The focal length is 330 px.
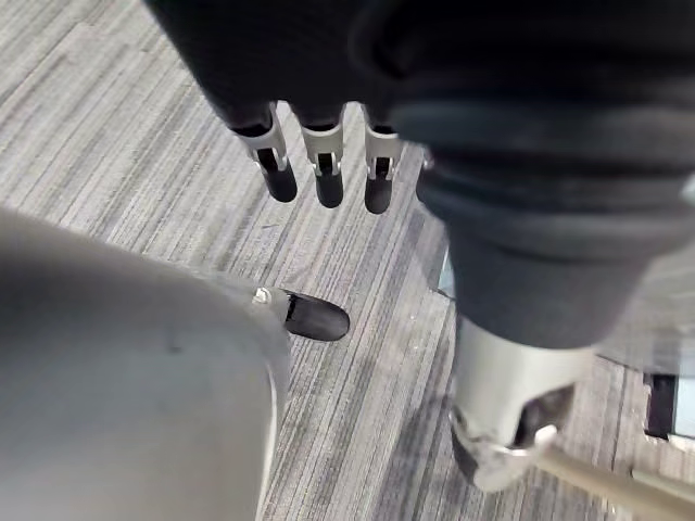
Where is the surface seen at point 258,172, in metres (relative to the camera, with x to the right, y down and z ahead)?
(-0.174, -0.179, 0.598)

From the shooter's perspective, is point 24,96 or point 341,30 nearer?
point 341,30

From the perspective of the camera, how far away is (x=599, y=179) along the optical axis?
0.067 m

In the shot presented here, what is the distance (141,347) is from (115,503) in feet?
0.212

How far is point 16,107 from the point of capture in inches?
20.86

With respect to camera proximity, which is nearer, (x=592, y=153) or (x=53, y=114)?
(x=592, y=153)

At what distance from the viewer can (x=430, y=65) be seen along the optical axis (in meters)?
0.051

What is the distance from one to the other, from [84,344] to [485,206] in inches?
6.69

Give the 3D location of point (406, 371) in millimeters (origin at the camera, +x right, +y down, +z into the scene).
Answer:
(90, 176, 567)

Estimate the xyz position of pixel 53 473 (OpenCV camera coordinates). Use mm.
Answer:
(-109, 74, 117)

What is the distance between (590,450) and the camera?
1.981 feet

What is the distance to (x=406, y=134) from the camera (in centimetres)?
6.2

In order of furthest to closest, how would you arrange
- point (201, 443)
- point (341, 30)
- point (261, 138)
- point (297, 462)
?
point (297, 462) → point (201, 443) → point (261, 138) → point (341, 30)

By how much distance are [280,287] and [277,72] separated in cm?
51.1

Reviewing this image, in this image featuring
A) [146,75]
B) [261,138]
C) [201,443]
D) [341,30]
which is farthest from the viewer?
[146,75]

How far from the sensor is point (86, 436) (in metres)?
0.129

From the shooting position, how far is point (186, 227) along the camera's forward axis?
54.8 cm

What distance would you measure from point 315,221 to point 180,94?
33.6 cm

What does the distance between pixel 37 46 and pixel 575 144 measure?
33.67 inches

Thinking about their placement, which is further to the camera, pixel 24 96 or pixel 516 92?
pixel 24 96

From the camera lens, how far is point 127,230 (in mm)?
527

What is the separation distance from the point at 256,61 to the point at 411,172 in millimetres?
641

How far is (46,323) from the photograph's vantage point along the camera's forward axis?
0.135 meters
